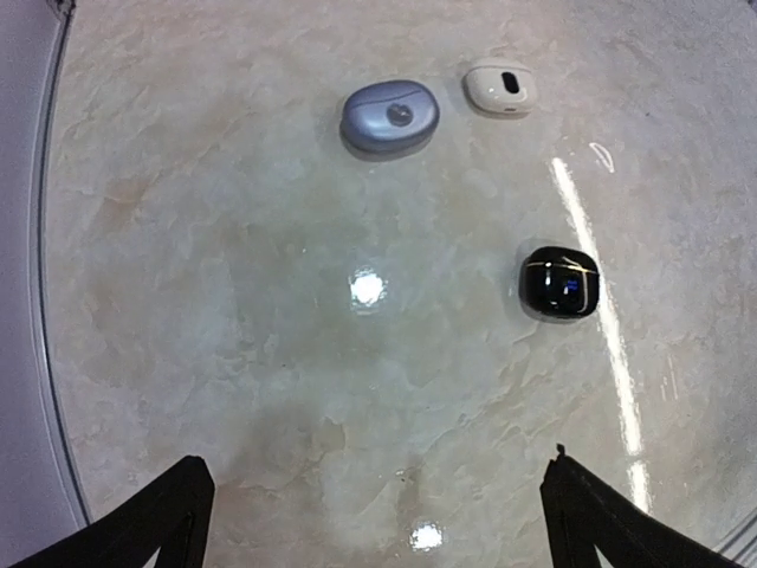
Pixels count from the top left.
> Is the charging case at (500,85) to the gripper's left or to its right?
right
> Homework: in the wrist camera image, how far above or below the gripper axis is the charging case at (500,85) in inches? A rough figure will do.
up by 4 inches
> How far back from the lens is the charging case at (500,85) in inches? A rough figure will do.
10 inches
